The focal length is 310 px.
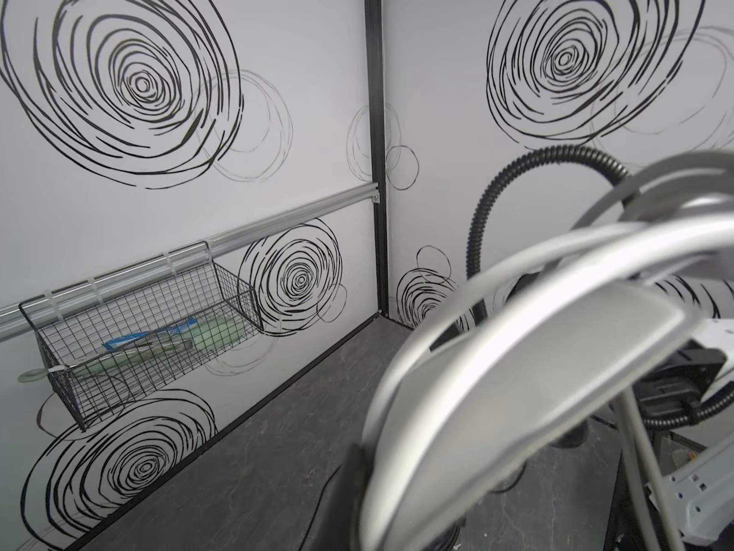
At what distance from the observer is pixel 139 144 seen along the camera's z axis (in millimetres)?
509

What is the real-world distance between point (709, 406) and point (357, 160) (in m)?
0.80

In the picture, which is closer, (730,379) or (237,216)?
(730,379)

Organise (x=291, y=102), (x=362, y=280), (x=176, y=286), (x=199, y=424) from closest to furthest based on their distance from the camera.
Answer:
1. (x=176, y=286)
2. (x=291, y=102)
3. (x=199, y=424)
4. (x=362, y=280)

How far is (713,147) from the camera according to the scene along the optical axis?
47.2 cm

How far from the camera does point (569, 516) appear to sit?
1.762ft

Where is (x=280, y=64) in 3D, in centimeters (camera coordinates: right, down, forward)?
(-17.8, -40.6, 64.1)

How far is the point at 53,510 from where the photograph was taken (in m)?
0.56

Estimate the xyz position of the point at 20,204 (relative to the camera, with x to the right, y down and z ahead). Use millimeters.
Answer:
(-476, -91, 432)

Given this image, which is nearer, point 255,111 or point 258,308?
point 255,111

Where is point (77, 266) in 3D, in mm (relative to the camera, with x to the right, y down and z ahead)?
(-456, -14, 492)

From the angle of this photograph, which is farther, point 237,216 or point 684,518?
point 237,216

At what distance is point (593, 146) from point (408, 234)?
1.637 feet

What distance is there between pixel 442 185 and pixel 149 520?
0.93m

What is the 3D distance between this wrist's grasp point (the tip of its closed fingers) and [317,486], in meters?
0.63

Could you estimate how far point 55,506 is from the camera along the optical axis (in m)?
0.56

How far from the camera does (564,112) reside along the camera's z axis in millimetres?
584

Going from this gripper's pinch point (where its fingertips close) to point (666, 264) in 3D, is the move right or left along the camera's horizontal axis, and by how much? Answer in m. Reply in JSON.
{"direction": "right", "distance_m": 0.058}

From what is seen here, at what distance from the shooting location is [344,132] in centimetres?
80.8

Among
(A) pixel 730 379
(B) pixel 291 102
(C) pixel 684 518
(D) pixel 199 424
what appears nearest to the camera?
(A) pixel 730 379

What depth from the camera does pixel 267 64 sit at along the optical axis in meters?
0.62

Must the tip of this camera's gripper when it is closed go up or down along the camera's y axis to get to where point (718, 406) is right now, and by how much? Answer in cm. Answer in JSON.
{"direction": "down", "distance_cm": 4.7}

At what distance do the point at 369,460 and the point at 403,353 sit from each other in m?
0.03

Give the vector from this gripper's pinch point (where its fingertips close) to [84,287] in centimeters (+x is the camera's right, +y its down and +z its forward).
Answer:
(-43.4, -3.5, 38.5)

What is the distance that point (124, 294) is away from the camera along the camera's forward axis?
20.60 inches

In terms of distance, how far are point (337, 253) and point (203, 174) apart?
411 millimetres

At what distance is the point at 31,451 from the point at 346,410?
0.57 m
